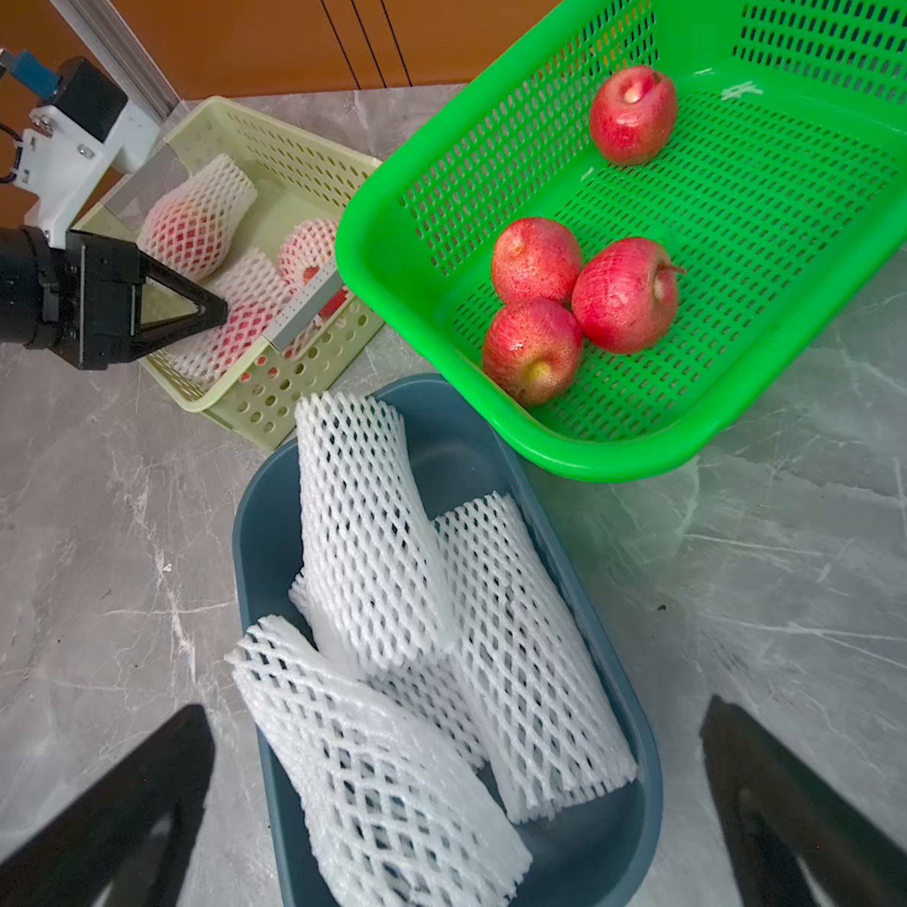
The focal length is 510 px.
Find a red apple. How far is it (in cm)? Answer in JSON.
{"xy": [633, 111], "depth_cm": 35.6}
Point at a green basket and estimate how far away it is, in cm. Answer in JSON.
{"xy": [794, 181], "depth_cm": 35.0}
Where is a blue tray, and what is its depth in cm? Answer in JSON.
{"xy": [592, 848], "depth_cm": 22.7}
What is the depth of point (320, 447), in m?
0.276
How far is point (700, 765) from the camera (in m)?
0.240
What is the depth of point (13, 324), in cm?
27.3
